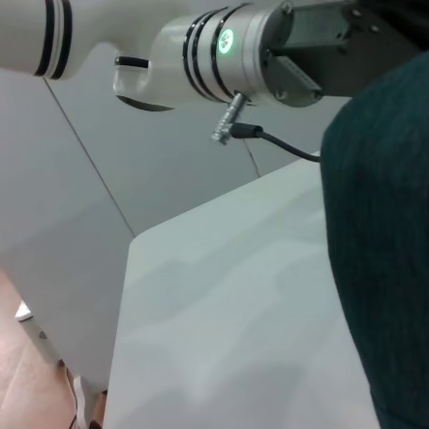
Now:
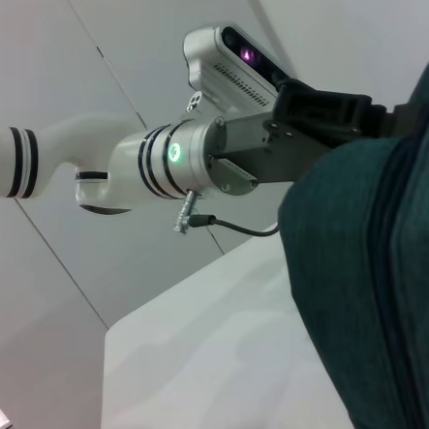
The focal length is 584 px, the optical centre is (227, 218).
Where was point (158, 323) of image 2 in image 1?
[188, 240]
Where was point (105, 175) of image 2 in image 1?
[145, 63]
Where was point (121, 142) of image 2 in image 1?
[167, 26]
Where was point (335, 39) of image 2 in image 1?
out of view
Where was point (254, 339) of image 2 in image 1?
[293, 272]
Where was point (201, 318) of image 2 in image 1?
[236, 240]
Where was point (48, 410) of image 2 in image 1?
[69, 307]
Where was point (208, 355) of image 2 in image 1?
[240, 283]
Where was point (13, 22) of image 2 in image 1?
out of view
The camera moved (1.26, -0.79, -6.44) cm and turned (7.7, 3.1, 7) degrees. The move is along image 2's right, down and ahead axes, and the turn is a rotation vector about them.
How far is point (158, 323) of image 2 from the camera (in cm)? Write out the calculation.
In image 1: (188, 240)
Lens distortion: small
Without the rotation = (188, 240) rotated by (-7.7, -3.1, -7) degrees = (163, 326)
Shift in x = 163 - 158 = 5 px, too small to triangulate
Depth ≈ 67.6 cm
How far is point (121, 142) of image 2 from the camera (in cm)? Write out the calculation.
In image 1: (167, 26)
Lens distortion: small
Without the rotation = (167, 26) rotated by (-7.7, -3.1, -7) degrees = (120, 119)
Shift in y = 119 - 142 = -23 px
Pixels from centre = 119 - 218 = -99 px
Depth = (focal length * move down - pixels from centre * move ahead) / shift = (584 * (-0.79) - (-99) * (-6.44)) / (-23) = (-461.36 - 637.56) / (-23) = -1098.92 / (-23) = 47.8 cm
